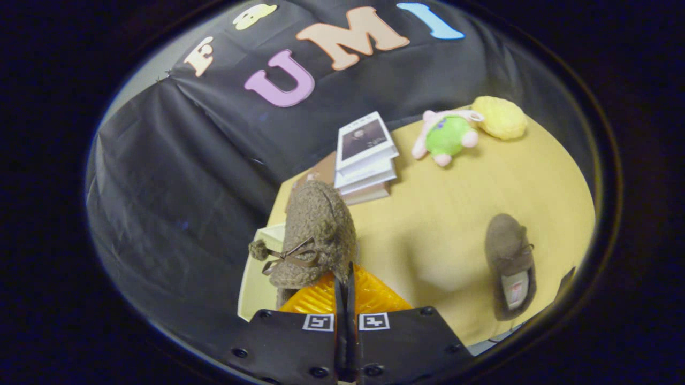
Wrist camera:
When you look at this photo, can you tell me which of the two, the yellow worktop near <439, 225> or the spot at <226, 272>, is positioned farther away from the camera that took it?
Answer: the spot at <226, 272>
What's the distance from my viewpoint to the spot at <221, 128>?
Answer: 77.3 centimetres
Which one is farther, camera-wise: the spot at <238, 206> or the spot at <380, 92>?
Answer: the spot at <238, 206>
Does the gap between the lens and the spot at <394, 280> exceed 20 centimetres?
Answer: yes
please estimate depth for the pale cream wall near <257, 283>
Answer: 32.4 centimetres
